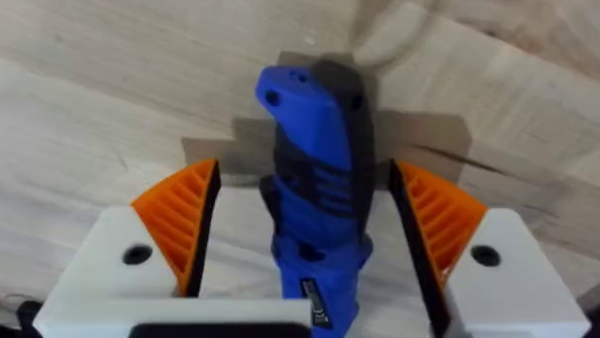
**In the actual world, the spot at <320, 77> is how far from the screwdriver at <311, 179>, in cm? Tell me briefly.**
About 5.1 cm apart.

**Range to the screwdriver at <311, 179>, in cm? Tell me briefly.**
Estimated at 18.1 cm.

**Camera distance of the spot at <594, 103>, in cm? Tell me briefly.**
About 16.6 cm from the camera.

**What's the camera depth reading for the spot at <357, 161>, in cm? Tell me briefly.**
18.0 cm or so.

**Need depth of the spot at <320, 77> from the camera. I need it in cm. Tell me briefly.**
Looks like 16.2 cm.

